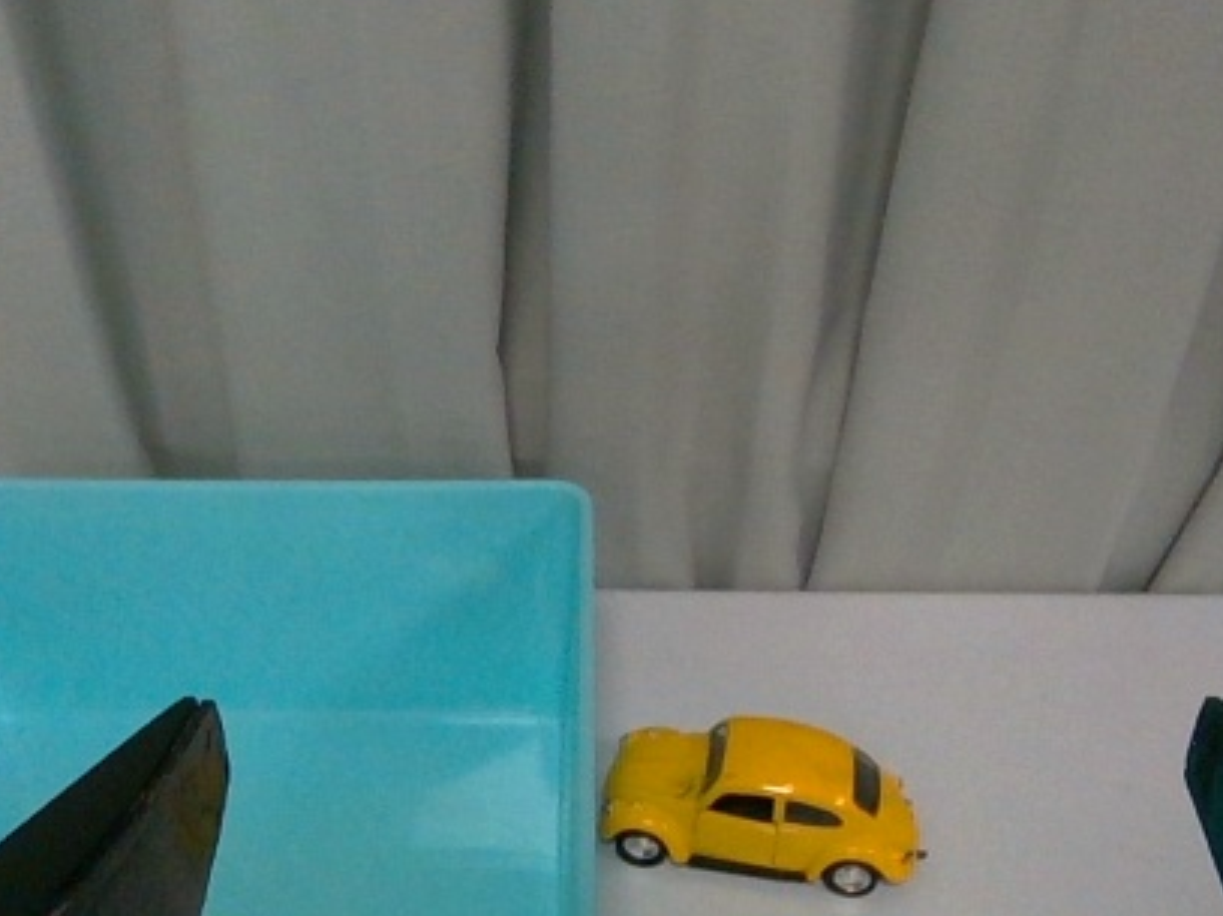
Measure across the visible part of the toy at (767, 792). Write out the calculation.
Real size ≈ 5.0 cm
Edges: (756, 871), (778, 719)
Size in pixels = √((778 − 756)² + (871 − 719)²) = 154 px
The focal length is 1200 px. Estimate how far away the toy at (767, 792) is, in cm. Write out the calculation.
Distance = focal length × real size / size in pixels = 1200 × 5.0 / 154 = 39.0 cm
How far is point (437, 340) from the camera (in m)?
0.444
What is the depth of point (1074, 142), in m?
0.400
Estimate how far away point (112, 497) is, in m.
0.413
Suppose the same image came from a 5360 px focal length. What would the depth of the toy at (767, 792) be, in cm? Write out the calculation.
Distance = focal length × real size / size in pixels = 5360 × 5.0 / 154 = 174.0 cm
